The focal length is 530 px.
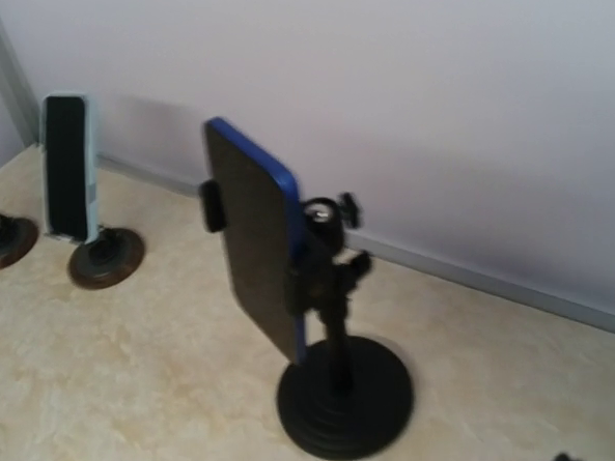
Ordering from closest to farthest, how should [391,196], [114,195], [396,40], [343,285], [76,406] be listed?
[343,285] < [396,40] < [76,406] < [391,196] < [114,195]

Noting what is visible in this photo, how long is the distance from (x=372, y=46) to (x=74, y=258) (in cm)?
40.9

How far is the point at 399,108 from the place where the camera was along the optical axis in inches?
17.77

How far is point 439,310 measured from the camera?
484 millimetres

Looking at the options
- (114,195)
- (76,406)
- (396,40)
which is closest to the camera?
(396,40)

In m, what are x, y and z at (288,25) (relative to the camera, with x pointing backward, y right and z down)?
(-0.455, -0.017, -0.184)

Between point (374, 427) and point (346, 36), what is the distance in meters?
0.320

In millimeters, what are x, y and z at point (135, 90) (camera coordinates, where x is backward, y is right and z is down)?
(-635, -216, -176)

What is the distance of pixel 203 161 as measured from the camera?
2.147ft

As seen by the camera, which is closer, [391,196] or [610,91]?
[610,91]

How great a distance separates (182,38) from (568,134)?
391 mm

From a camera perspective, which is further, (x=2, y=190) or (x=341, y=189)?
(x=2, y=190)

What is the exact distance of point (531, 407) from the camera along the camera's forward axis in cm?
39.9

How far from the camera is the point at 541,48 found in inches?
13.80

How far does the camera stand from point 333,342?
359 millimetres

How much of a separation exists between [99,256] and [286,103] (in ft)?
0.898

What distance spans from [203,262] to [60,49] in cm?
37.8

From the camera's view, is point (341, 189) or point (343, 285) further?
point (341, 189)

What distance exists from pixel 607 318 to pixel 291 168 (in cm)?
35.8

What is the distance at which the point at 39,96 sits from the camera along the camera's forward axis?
0.788 m

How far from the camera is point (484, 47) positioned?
0.374 meters

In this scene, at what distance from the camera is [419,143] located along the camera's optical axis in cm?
46.4

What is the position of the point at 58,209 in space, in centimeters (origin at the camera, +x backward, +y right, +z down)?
(-52.2, -26.0, -2.1)
